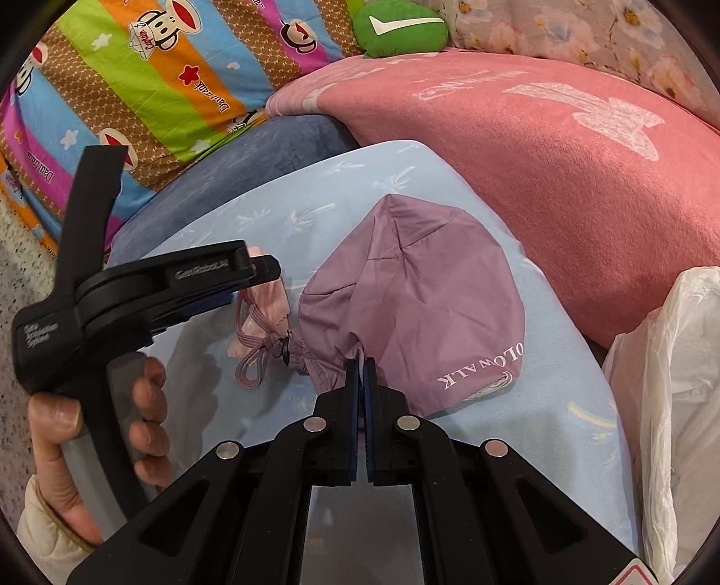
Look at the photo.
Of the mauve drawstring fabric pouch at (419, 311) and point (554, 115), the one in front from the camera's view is the mauve drawstring fabric pouch at (419, 311).
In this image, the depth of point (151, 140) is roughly 54.6 cm.
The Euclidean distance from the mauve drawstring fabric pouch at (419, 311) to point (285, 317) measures 8.8 cm.
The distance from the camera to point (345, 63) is 70.8 cm.
